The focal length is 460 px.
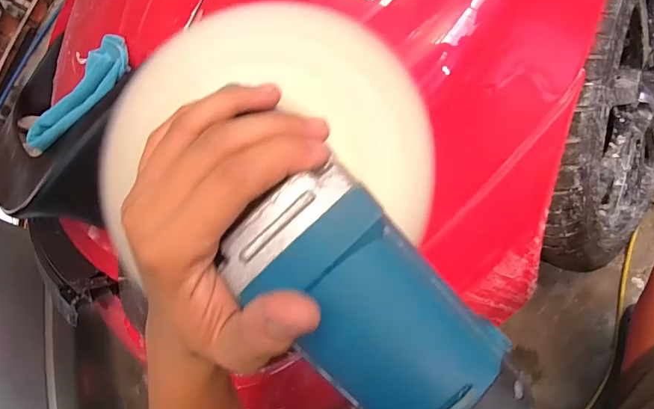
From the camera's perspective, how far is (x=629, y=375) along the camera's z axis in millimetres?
414

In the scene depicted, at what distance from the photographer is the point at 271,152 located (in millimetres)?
194

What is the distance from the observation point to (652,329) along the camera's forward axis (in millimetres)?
400

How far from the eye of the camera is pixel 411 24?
1.409ft

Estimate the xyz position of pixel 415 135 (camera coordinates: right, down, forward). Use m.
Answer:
(0.062, -0.050, 0.323)

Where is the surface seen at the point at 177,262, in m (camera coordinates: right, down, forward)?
(-0.063, 0.024, 0.186)

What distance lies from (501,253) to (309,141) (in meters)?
0.34

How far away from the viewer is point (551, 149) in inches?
16.16

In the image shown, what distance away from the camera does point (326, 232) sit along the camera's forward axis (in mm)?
204

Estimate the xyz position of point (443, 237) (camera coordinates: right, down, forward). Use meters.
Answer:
(0.109, 0.031, 0.422)

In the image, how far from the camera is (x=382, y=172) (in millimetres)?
313

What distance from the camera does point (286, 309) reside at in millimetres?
160

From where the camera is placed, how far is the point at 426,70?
420mm
